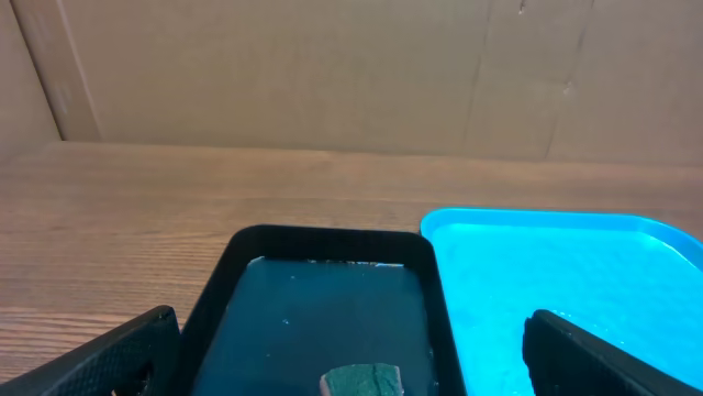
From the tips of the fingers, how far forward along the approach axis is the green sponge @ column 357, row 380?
around 7.9 cm
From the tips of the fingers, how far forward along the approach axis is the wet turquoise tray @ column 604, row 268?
around 22.4 cm
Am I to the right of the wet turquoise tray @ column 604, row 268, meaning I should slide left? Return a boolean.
false
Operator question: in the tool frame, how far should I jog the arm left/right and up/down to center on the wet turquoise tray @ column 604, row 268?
25.8 cm right, 15.1 cm down
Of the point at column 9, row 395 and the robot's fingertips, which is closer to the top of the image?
the robot's fingertips
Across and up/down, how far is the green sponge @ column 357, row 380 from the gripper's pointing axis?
0.3 cm right, 12.8 cm down
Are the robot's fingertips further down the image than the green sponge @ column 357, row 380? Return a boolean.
false
